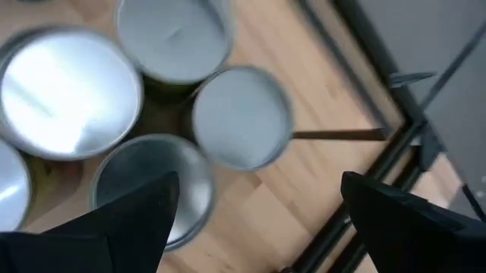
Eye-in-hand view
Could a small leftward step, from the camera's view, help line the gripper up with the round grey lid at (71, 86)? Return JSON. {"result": "yes"}
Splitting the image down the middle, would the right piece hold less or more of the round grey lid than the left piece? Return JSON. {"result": "less"}
